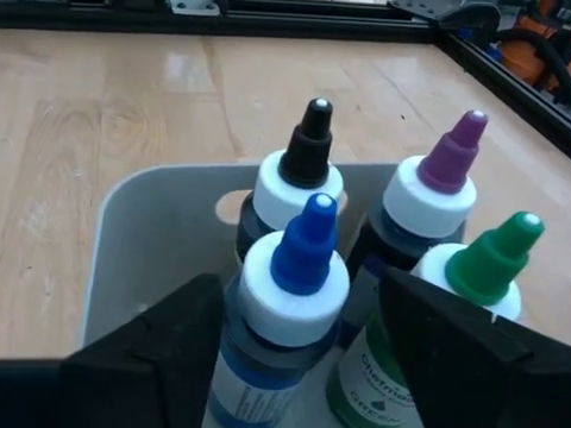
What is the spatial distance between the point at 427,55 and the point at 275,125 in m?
0.27

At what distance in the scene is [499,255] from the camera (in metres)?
0.09

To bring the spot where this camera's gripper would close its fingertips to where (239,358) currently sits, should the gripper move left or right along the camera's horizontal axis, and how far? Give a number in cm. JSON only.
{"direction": "left", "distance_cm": 1.8}

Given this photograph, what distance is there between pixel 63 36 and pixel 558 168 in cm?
46.4

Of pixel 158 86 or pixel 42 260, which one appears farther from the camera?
pixel 158 86

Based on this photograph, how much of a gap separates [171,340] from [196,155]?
21.9cm

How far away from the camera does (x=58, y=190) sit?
0.23m

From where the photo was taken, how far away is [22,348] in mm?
161

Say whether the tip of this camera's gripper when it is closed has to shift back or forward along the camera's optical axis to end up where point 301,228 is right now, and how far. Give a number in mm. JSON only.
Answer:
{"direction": "back", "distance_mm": 20}

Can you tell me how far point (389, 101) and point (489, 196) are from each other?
0.13m

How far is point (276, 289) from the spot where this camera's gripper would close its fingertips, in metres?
0.02

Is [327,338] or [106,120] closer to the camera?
[327,338]

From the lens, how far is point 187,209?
151mm

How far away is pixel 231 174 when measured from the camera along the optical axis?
14.6 centimetres

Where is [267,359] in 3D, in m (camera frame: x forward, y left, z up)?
(0.101, 0.005, -0.038)

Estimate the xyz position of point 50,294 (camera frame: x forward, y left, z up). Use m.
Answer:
(0.180, 0.114, -0.039)

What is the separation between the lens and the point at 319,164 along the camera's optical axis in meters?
0.11

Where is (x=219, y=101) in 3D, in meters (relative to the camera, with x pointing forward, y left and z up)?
(0.322, 0.056, 0.094)

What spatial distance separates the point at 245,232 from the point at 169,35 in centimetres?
34.2

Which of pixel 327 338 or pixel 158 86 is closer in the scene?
pixel 327 338

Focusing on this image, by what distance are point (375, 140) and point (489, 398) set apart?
27.6 centimetres

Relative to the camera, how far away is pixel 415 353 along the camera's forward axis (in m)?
0.09

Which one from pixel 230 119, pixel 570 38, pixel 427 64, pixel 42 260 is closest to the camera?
pixel 42 260

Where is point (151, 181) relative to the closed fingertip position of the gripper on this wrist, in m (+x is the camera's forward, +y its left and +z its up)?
(0.029, 0.054, 0.031)

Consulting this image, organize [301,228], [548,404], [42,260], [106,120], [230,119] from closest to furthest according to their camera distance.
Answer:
[548,404], [301,228], [42,260], [106,120], [230,119]

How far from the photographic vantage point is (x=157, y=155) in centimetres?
26.2

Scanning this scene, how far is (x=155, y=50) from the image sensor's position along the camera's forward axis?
36.3cm
